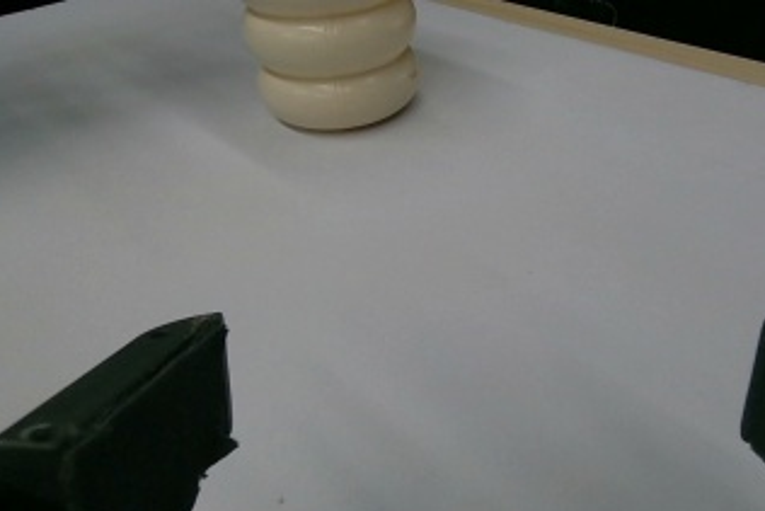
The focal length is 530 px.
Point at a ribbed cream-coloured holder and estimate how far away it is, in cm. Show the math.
Position in the image: (337, 76)
Edge pixels: (262, 65), (415, 65)
Apparent size = 415 - 262 = 153 px
Real size ≈ 9.0 cm
Distance = focal length × real size / apparent size = 530 × 9.0 / 153 = 31.2 cm
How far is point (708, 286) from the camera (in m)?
0.217
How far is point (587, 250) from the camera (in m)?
0.237
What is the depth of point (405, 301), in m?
0.221
